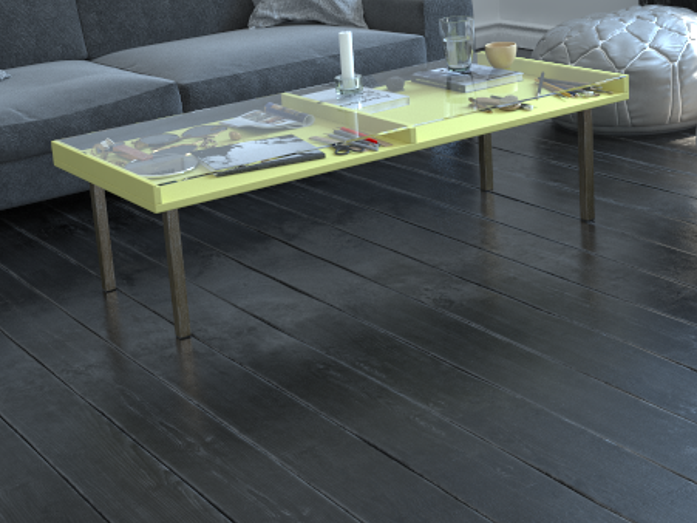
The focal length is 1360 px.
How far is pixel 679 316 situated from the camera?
3.12m

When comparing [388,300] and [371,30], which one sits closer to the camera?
[388,300]

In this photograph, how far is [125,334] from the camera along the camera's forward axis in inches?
126

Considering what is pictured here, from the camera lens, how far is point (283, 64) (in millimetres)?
4428

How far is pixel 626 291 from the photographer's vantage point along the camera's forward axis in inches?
129

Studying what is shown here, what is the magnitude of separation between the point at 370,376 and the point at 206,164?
323 inches

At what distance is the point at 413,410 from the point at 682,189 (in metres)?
1.61

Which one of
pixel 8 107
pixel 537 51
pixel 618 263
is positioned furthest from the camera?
pixel 537 51

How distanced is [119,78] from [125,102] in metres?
0.16

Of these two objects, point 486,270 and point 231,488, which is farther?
point 486,270

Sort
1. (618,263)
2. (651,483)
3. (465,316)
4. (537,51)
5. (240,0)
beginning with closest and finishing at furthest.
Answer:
(651,483) → (465,316) → (618,263) → (537,51) → (240,0)

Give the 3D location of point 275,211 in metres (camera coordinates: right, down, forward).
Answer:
(-0.22, -0.15, 4.09)

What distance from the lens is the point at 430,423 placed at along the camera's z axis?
8.76ft

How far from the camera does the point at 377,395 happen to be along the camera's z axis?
280 centimetres

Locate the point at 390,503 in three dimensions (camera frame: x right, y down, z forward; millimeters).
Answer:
(68, 412, 2388)

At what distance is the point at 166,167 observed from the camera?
36.0 feet

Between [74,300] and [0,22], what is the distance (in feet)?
5.13

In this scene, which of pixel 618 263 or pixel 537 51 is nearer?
pixel 618 263

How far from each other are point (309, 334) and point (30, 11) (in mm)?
2118

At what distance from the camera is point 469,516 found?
2.34m

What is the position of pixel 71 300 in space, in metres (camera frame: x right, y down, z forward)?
(-0.71, 0.10, 3.45)

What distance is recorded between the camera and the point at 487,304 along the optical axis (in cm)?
326
